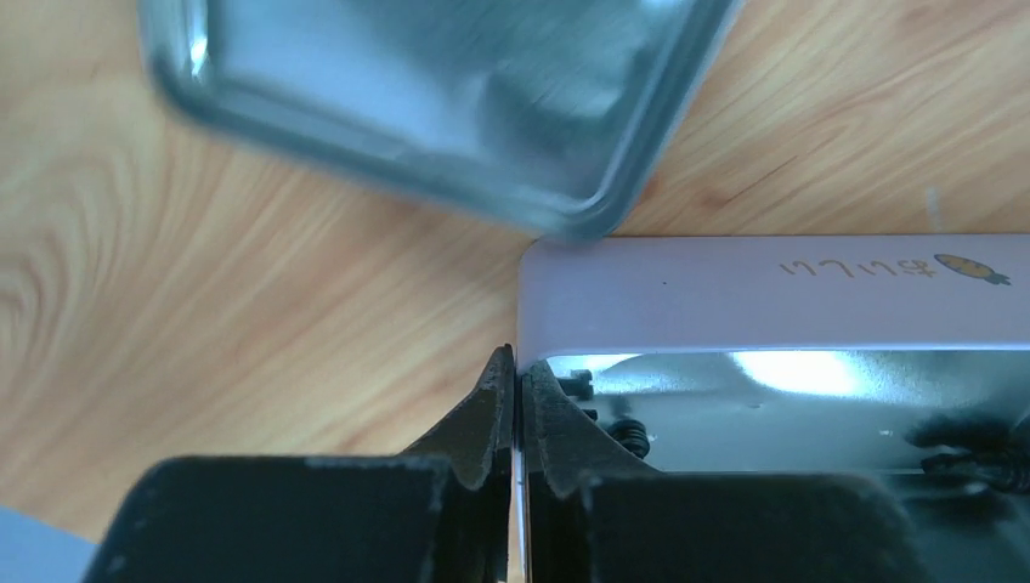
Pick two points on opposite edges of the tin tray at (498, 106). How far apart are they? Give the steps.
Physical span ≈ 12.4 cm
Edge pixels: (196, 119), (678, 119)
Span in pixels = 678 − 196 = 482 px
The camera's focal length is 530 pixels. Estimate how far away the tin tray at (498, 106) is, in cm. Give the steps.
Distance = focal length × physical span ÷ span in pixels = 530 × 12.4 ÷ 482 = 13.6 cm
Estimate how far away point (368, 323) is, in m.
0.179
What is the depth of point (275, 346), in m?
0.186
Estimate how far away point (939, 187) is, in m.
0.146
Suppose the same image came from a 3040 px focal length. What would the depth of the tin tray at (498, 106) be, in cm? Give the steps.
Distance = focal length × physical span ÷ span in pixels = 3040 × 12.4 ÷ 482 = 78.2 cm
